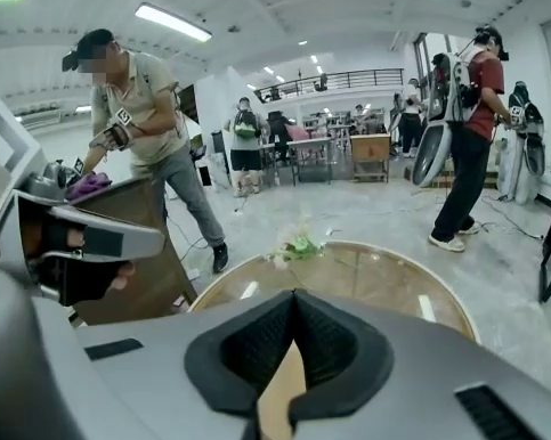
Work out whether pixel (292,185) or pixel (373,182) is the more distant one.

Depth comparison of pixel (292,185) and pixel (373,182): the farther is pixel (292,185).

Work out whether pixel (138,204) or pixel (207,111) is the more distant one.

Depth comparison of pixel (138,204) and pixel (207,111): the farther is pixel (207,111).

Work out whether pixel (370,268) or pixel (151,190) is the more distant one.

Depth comparison of pixel (370,268) and pixel (151,190): the farther is pixel (151,190).

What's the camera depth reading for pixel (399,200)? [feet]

The camera depth at pixel (399,200) is 5.6 ft.

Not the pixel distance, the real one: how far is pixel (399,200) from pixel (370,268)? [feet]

Between pixel (399,200) and pixel (370,268), the distance is 5.8 ft.

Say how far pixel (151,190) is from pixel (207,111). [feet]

The distance separating pixel (151,190) and pixel (207,111) is roughly 12.1 ft.

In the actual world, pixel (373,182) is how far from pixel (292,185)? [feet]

distance from pixel (373,182) to pixel (292,185) is roughly 4.5 ft

